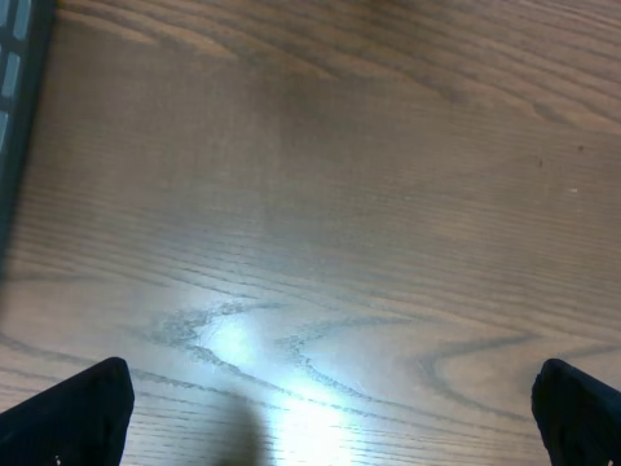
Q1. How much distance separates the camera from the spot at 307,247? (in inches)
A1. About 13.2 in.

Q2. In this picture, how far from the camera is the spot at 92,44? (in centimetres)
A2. 31.3 cm or so.

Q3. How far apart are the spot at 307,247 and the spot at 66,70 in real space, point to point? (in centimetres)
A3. That's roughly 21.9 cm.

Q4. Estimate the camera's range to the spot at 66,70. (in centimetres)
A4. 31.4 cm from the camera.

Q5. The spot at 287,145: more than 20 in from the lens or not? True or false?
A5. false

